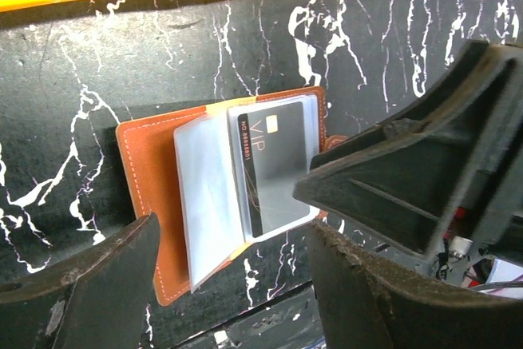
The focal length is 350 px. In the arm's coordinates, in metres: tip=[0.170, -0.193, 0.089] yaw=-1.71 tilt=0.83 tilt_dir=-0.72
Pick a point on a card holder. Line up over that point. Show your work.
Card holder: at (144, 133)
Where the gripper would land: (180, 195)
Offset right in the picture ≈ -0.018 m
Offset up in the picture ≈ 0.035 m
Picture right, in the arm's axes = (cos(yaw), sin(yaw)) = (cos(-1.71), sin(-1.71)) = (-0.139, -0.990)
Picture up, in the arm's axes = (-sin(yaw), cos(yaw)) = (0.990, -0.139)
Move = offset right × picture right + offset up × picture up = -0.018 × (-0.139, -0.990) + 0.035 × (0.990, -0.139) = (0.037, 0.013) m
Goal = tip + move = (0.170, -0.193) + (0.037, 0.013) = (0.207, -0.180) m
Distance to move = √(0.037² + 0.013²) = 0.039 m
Lined up to begin with (within 0.02 m)? 0.039 ≥ 0.02, so no
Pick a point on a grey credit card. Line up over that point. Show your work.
Grey credit card: at (271, 128)
Where the gripper would land: (180, 195)
Offset right in the picture ≈ 0.067 m
Offset up in the picture ≈ 0.036 m
Picture right, in the arm's axes = (cos(yaw), sin(yaw)) = (cos(-1.71), sin(-1.71)) = (-0.139, -0.990)
Picture up, in the arm's axes = (-sin(yaw), cos(yaw)) = (0.990, -0.139)
Move = offset right × picture right + offset up × picture up = 0.067 × (-0.139, -0.990) + 0.036 × (0.990, -0.139) = (0.026, -0.071) m
Goal = tip + move = (0.170, -0.193) + (0.026, -0.071) = (0.196, -0.264) m
Distance to move = √(0.026² + (-0.071)²) = 0.076 m
Lined up to begin with (within 0.02 m)? 0.076 ≥ 0.02, so no
